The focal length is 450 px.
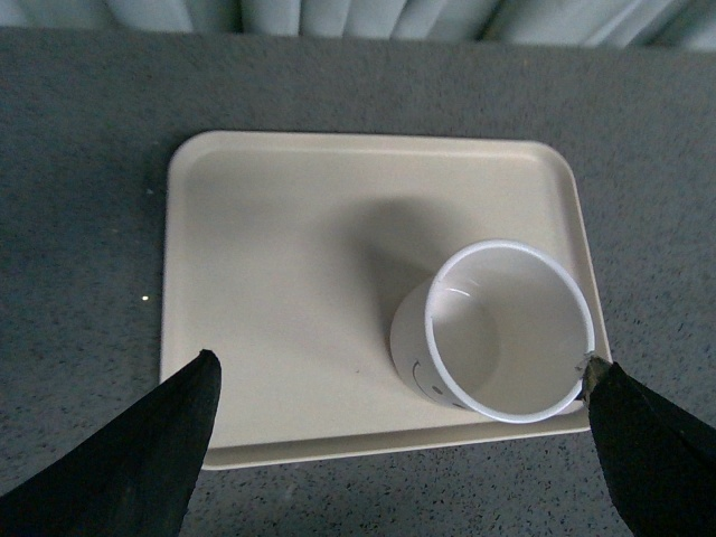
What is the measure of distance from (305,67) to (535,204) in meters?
0.20

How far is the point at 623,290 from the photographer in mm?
333

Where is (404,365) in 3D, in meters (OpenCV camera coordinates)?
(0.027, 0.051, 0.255)

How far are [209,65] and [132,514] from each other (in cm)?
32.1

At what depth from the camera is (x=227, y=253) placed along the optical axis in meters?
0.28

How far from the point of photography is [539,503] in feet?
0.91

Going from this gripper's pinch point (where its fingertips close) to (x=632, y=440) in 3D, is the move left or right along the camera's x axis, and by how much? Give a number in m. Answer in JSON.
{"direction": "right", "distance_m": 0.043}

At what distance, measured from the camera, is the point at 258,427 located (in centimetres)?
26.0

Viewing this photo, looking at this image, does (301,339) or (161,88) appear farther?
(161,88)

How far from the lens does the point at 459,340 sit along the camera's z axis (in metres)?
0.29

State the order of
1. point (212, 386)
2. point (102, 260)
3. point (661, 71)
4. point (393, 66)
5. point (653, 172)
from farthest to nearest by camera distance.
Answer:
1. point (661, 71)
2. point (653, 172)
3. point (393, 66)
4. point (102, 260)
5. point (212, 386)

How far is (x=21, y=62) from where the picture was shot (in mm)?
295

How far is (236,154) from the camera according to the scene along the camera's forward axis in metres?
0.30

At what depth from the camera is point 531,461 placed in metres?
0.28

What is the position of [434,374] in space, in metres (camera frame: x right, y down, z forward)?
(0.035, 0.045, 0.205)

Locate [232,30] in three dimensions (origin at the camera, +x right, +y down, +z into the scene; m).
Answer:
(-0.094, -0.183, 0.333)

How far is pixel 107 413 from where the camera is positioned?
24.8cm

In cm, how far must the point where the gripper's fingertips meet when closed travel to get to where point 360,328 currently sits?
18.5

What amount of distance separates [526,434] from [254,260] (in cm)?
20.8

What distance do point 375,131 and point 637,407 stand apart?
28.1cm

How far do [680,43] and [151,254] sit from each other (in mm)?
503

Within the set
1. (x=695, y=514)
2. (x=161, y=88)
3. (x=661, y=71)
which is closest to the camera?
(x=695, y=514)

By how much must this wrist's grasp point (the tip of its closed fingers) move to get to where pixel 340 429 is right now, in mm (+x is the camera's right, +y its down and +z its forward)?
(-19, 71, 166)

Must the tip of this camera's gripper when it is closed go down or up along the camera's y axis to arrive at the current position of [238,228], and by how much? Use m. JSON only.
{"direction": "up", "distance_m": 0.051}

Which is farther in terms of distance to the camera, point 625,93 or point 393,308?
point 625,93

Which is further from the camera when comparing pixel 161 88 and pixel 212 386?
pixel 161 88

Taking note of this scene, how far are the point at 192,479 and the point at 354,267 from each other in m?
0.22
